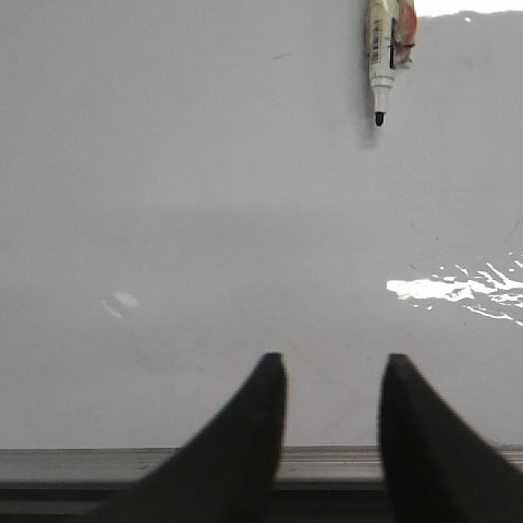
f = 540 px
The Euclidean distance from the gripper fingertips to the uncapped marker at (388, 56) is 9.0 in.
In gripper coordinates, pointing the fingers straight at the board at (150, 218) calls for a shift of 4.3 in to the left and 1.2 in down.
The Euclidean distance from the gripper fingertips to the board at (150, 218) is 9.5 in.
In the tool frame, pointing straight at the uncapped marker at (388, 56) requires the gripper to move up.
